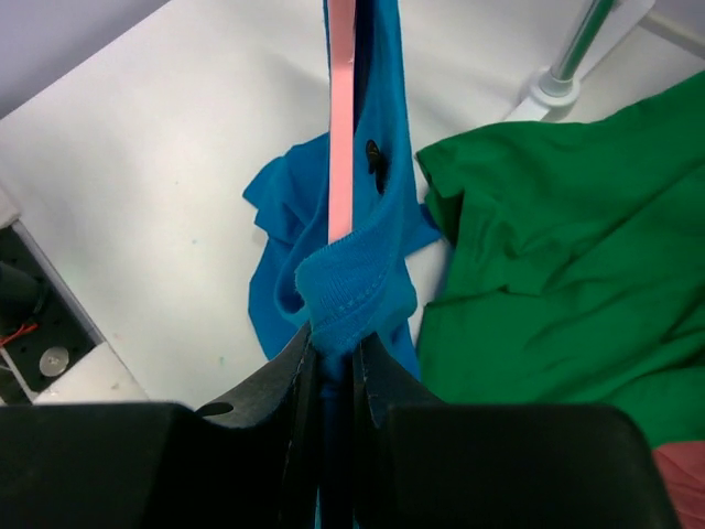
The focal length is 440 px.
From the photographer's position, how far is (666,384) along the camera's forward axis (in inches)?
12.81

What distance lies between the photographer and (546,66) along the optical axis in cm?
47.5

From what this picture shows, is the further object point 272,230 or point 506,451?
point 272,230

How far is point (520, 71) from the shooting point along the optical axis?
1.689 ft

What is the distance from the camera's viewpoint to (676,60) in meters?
0.507

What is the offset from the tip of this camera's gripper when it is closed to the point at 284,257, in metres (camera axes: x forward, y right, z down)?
(0.271, -0.062, -0.029)

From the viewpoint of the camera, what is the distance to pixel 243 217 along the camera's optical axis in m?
0.476

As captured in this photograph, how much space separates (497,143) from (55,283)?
1.630 feet

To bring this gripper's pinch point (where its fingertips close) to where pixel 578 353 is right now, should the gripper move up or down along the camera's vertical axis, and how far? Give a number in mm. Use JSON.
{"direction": "down", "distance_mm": 55}

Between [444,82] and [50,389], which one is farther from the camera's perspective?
[444,82]

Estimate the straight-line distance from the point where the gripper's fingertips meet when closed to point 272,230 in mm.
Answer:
291

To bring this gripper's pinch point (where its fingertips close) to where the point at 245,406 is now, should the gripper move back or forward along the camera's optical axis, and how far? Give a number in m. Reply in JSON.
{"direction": "back", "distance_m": 0.073}

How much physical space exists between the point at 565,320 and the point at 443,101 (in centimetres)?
28.1

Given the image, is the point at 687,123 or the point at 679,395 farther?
the point at 687,123

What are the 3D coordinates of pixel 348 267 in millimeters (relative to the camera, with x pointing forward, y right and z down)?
(107, -1, 0)

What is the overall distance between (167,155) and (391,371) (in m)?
0.505

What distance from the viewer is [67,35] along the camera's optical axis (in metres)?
0.579

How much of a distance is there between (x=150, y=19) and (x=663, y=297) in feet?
2.331

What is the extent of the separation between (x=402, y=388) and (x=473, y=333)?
0.331m

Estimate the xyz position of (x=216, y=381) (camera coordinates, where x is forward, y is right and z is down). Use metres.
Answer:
(0.415, -0.132, 0.109)

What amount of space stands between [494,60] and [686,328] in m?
0.365

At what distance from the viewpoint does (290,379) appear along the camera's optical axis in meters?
0.091

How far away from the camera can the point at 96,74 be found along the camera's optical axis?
57.9cm

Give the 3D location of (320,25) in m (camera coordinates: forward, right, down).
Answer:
(0.573, -0.046, -0.320)

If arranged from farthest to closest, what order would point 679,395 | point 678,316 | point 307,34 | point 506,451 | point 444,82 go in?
point 307,34, point 444,82, point 678,316, point 679,395, point 506,451

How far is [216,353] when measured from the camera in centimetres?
42.5

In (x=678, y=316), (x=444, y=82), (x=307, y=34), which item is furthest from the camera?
(x=307, y=34)
